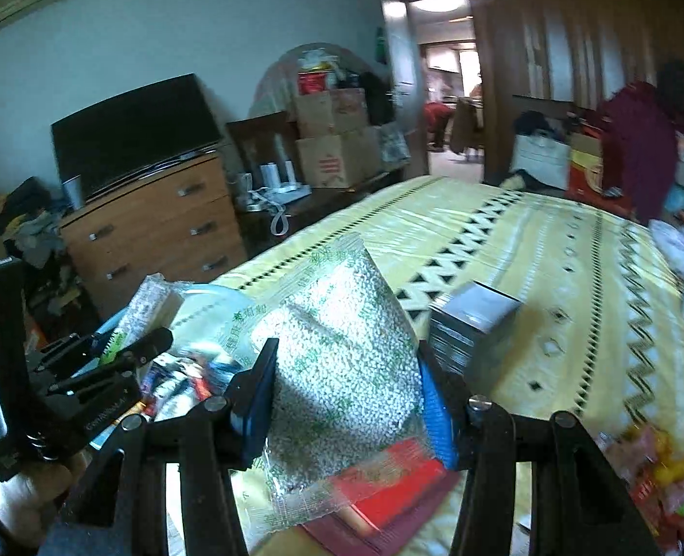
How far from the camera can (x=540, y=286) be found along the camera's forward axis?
1.837 ft

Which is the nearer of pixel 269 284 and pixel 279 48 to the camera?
pixel 269 284

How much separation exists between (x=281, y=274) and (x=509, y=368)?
54.2 centimetres

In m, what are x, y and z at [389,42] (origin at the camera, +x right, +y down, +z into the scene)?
(0.350, -1.790, 1.723)

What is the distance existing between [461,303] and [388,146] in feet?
6.098

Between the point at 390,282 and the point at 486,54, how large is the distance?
186.0cm

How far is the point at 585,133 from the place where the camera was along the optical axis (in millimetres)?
1000

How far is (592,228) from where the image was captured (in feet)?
2.406

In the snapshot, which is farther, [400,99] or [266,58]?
[400,99]

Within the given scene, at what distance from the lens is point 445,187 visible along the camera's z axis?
1.135 metres

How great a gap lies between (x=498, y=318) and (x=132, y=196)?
1.214 m

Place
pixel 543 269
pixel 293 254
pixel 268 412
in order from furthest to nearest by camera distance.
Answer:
pixel 293 254, pixel 543 269, pixel 268 412

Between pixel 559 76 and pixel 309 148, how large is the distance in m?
1.673

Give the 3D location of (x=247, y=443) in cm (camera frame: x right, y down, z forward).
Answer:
(-2.5, 4.3, 6.7)

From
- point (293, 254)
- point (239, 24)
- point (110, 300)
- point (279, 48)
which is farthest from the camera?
point (279, 48)

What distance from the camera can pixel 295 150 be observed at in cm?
169.8

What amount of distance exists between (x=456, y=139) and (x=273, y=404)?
14.252 feet

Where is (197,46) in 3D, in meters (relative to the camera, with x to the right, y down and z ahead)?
(-0.812, -1.268, 1.131)

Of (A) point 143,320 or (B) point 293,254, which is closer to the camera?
(A) point 143,320

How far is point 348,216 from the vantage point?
0.968m

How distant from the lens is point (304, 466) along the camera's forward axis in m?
0.090

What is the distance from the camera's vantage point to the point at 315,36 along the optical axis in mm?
1617

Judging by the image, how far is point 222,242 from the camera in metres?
1.275
